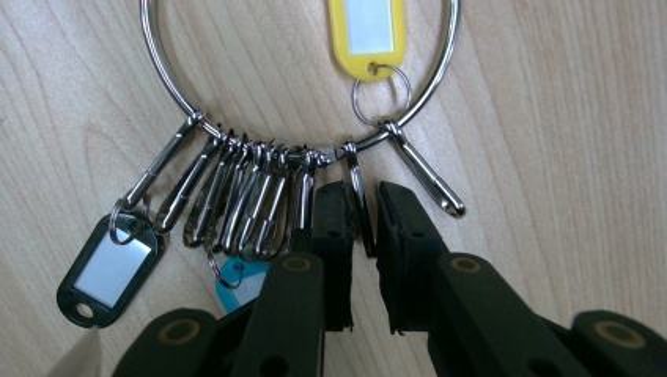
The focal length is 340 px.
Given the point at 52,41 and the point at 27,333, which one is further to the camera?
the point at 27,333

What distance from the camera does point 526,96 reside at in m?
0.107

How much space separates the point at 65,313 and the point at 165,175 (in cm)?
6.1

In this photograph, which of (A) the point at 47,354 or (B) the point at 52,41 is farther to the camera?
(A) the point at 47,354

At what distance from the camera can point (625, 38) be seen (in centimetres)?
10.4

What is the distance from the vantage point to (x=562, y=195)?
116mm

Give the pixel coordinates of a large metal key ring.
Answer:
(161, 71)

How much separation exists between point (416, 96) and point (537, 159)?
46 millimetres

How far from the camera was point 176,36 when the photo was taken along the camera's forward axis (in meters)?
0.099

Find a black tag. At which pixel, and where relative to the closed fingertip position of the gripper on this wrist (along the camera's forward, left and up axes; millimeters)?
[106,272], offset (0, 84, -22)

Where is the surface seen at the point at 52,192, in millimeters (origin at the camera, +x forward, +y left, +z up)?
(108, 90, -1)

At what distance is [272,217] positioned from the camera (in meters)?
0.091

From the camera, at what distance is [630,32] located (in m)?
0.104

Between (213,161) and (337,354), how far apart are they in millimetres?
84

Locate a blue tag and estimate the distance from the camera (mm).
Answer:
(239, 283), 116 mm

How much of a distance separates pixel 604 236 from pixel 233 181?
0.130m

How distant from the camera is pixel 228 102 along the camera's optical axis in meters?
0.104

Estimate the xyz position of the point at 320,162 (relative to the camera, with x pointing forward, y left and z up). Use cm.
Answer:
(10.7, 0.4, 0.8)

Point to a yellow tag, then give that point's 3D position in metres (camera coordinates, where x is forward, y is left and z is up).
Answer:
[365,36], at (0.099, -0.010, 0.044)

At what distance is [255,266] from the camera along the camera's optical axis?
113 mm
